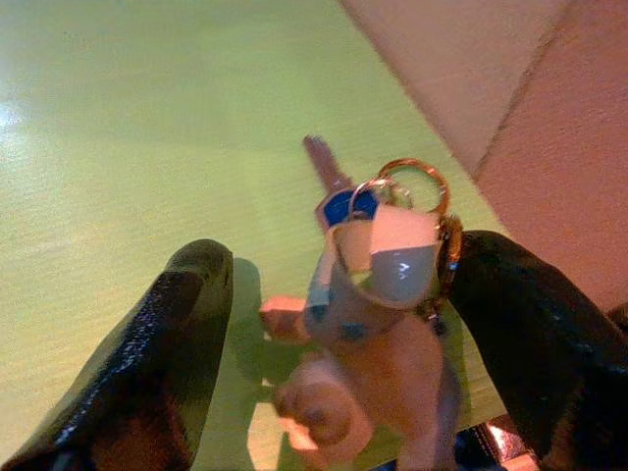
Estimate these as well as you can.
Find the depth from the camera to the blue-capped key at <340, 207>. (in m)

about 0.121 m

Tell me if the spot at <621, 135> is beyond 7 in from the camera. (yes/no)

no

